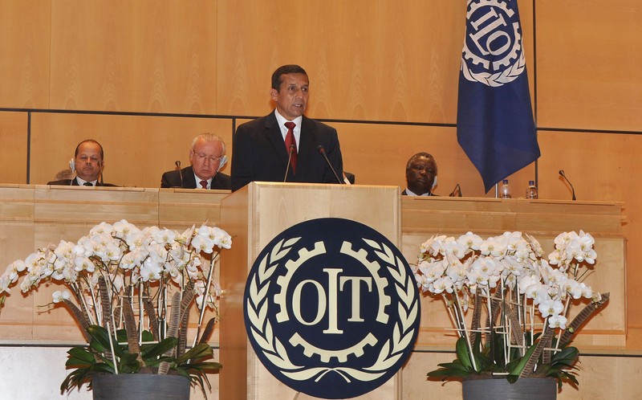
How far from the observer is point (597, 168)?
1467 cm

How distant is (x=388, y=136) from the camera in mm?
14414

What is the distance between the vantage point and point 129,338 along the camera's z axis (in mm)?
5941

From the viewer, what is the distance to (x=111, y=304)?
6031 millimetres

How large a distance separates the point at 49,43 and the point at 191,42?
1.06m

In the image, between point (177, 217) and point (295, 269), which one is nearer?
point (295, 269)

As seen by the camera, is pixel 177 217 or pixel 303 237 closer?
pixel 303 237

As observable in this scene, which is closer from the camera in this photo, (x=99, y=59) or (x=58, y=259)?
(x=58, y=259)

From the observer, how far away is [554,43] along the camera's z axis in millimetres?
14773

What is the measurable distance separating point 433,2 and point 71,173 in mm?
3640

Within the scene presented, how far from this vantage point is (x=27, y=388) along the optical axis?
7.58 meters

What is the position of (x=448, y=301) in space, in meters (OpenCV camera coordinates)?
(0.45, 0.36, 6.64)

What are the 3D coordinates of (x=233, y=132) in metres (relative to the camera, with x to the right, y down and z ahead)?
(-0.65, -0.50, 14.00)

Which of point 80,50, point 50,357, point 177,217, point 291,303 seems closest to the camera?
point 291,303

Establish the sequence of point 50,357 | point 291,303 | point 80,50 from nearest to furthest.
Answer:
point 291,303 → point 50,357 → point 80,50

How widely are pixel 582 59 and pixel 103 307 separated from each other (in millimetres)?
9293

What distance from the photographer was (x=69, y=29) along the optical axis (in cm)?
1380

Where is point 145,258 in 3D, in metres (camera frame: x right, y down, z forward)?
(-0.56, 0.19, 6.02)

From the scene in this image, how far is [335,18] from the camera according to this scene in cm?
1445

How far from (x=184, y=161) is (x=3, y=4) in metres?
1.75

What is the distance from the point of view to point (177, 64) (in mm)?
14008

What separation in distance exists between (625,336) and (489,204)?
1126mm

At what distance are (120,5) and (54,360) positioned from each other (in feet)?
21.9
